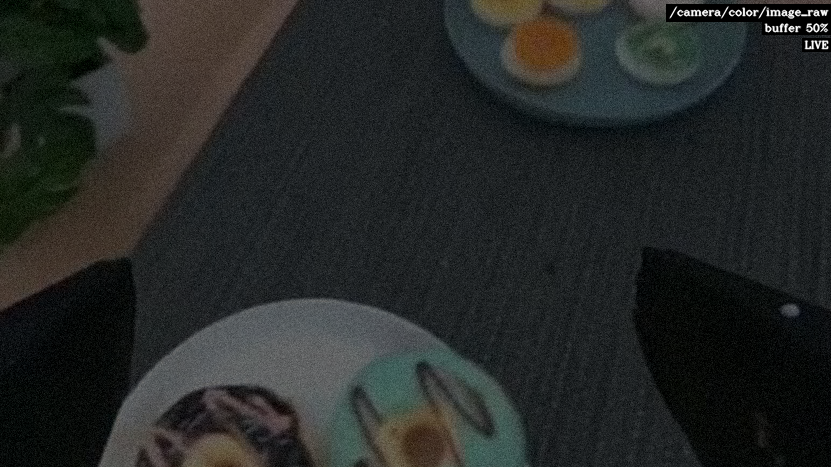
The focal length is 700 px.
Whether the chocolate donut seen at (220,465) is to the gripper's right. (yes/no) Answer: No
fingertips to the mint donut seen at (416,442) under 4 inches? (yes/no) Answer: No
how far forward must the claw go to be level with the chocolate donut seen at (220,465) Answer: Approximately 5.5 inches
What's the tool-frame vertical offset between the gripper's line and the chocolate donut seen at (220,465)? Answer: Down by 6.9 inches
